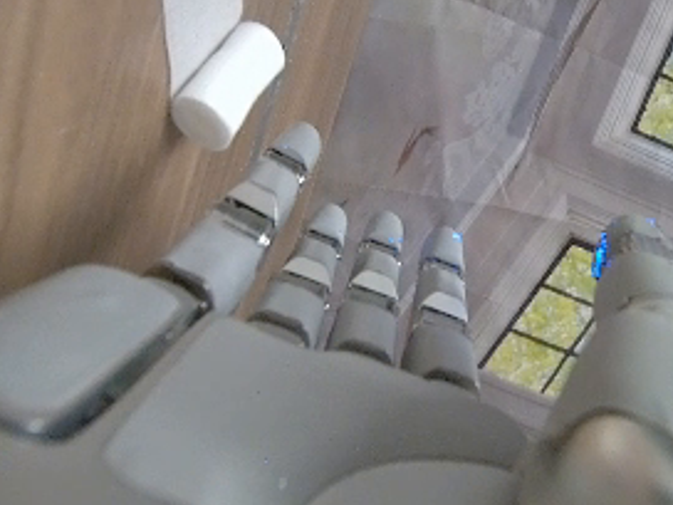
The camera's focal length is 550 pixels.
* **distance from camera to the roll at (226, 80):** 21 centimeters.
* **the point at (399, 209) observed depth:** 57 centimeters.
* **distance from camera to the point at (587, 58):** 52 centimeters.
